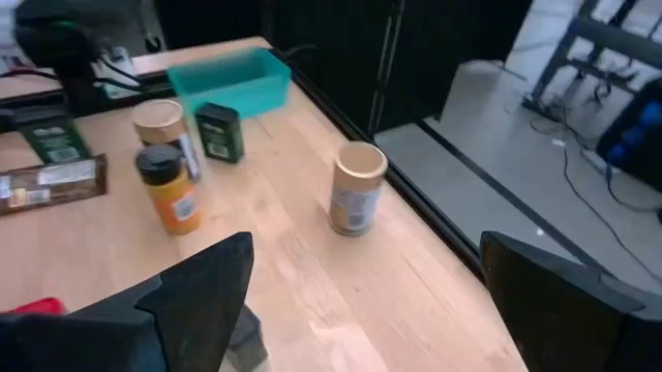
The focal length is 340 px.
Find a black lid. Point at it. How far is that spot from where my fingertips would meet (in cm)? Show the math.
Where the fingertips would meet: pixel (365, 244), depth ≈ 10.9 cm
Black lid: pixel (159, 156), depth ≈ 34.9 cm
Forward = object depth − fingertip depth = 34.9 − 10.9 = 24.0 cm
Right of the fingertips ≈ -19.2 cm
Down from the fingertips ≈ -5.1 cm
Distance = √(forward² + right² + down²) = √(24.0² + (-19.2)² + (-5.1)²) = 31.2 cm
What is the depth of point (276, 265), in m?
0.398
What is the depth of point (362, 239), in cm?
43.3
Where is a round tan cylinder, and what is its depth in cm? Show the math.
Pixel: (362, 163)
Edge pixels: (333, 183), (379, 194)
Span in the image = √((379 − 333)² + (194 − 183)²) = 47 px
Real span ≈ 5.5 cm
Distance from the camera = focal length × real span / span in the image = 340 × 5.5 / 47 = 39.8 cm
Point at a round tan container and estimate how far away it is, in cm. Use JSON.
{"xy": [159, 122], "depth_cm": 39.7}
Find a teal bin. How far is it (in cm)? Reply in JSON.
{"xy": [246, 66], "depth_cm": 64.4}
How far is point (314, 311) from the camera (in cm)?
36.3
